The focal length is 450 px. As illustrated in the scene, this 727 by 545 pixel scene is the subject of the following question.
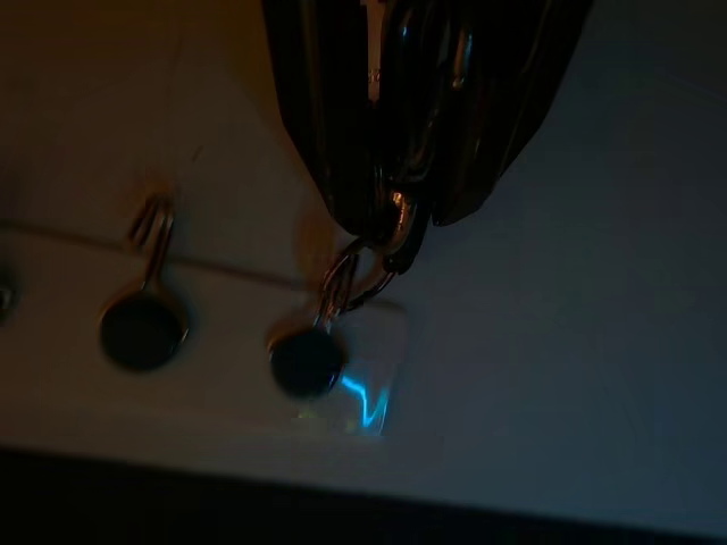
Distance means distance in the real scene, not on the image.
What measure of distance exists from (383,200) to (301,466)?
0.335ft

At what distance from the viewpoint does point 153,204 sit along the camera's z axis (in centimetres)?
12.1

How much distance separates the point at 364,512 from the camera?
15.9cm

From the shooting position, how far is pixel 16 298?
0.124 metres

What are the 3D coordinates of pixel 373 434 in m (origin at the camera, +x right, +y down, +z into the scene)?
(0.003, 0.052, 0.150)

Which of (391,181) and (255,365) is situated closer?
(391,181)

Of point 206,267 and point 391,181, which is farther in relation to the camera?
point 206,267

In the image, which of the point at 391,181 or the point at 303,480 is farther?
the point at 303,480

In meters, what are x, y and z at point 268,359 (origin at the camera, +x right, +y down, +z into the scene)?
(-0.029, 0.024, 0.137)

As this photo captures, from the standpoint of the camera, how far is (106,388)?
134 mm

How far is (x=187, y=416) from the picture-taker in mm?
140

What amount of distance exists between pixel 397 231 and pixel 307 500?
0.354 ft

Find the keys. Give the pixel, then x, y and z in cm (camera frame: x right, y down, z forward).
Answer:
(400, 225), at (0.8, -1.1, 9.5)

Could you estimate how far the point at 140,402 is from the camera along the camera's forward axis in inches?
5.39

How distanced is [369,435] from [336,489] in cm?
2.4

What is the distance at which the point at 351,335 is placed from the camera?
137 millimetres

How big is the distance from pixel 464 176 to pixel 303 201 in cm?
5.8

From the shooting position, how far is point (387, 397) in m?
0.146
